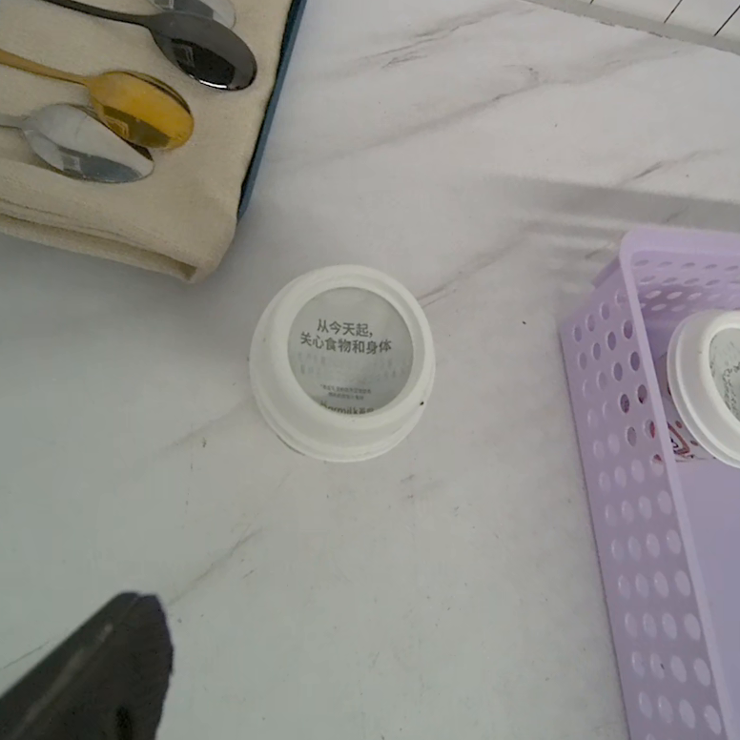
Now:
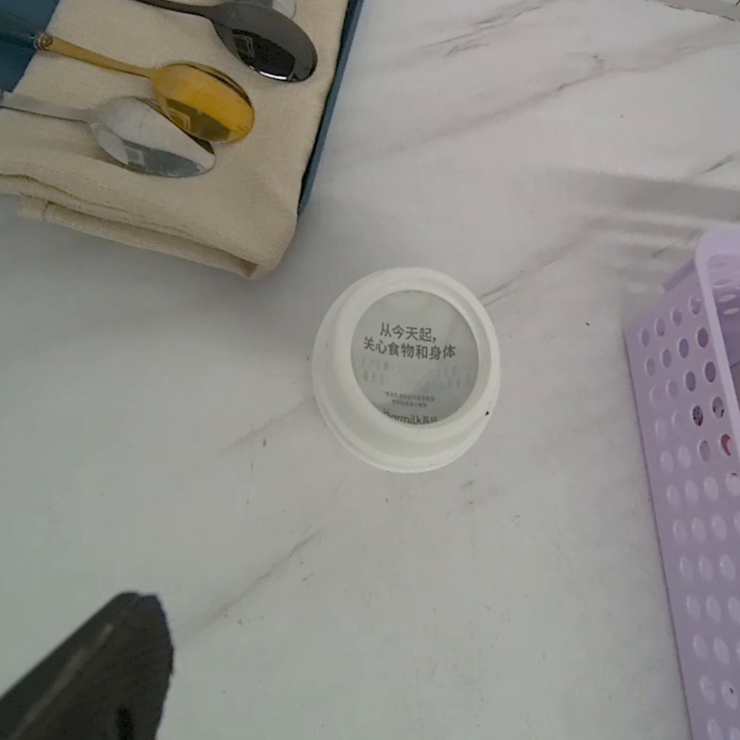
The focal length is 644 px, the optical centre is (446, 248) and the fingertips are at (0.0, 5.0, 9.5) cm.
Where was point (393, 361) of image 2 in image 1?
[329, 355]
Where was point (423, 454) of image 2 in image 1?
[360, 443]
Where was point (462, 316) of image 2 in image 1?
[397, 311]
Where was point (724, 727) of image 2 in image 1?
[653, 697]
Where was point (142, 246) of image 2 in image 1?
[78, 250]
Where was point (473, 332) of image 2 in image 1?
[407, 325]
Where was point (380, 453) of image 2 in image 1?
[317, 444]
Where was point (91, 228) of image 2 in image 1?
[24, 233]
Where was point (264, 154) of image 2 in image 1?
[203, 161]
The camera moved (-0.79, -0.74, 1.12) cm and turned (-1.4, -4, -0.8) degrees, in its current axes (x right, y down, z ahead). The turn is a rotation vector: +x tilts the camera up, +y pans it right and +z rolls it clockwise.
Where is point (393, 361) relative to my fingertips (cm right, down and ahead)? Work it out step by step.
Match in image 1: (329, 355)
Lens distortion: small
With the camera's turn undone = (329, 355) rotated by (1.4, 4, 0.8) degrees = (374, 337)
Shift in y = 337 - 361 = -24 px
Pixels from centre = 337 - 248 = 89 px
Depth = (focal length × move down - pixels from centre × move ahead) / shift = (644 × (-0.74) - 89 × 1.12) / (-24) = (-476.56 - 99.68) / (-24) = -576.24 / (-24) = 24.0 cm
Right of the camera ≈ -2.0 cm
Down from the camera ≈ 3.9 cm
From the fingertips = (right, down, depth) - fingertips = (-2.0, 3.9, 24.0) - (0.0, 5.0, 9.5) = (-2.0, -1.1, 14.5) cm
Between the fingers? no
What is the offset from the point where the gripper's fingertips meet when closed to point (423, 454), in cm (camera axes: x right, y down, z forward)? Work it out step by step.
Match in image 1: (360, 443)
Lens distortion: small
With the camera's turn undone = (360, 443) rotated by (1.4, 4, 0.8) degrees = (403, 424)
Shift in y = 424 - 454 = -30 px
Pixels from centre = 424 - 248 = 176 px
Depth = (focal length × move down - pixels from centre × move ahead) / shift = (644 × (-0.74) - 176 × 1.12) / (-30) = (-476.56 - 197.12) / (-30) = -673.68 / (-30) = 22.5 cm
Right of the camera ≈ -0.8 cm
Down from the camera ≈ 6.7 cm
From the fingertips = (right, down, depth) - fingertips = (-0.8, 6.7, 22.5) - (0.0, 5.0, 9.5) = (-0.8, 1.7, 13.0) cm
Between the fingers? no
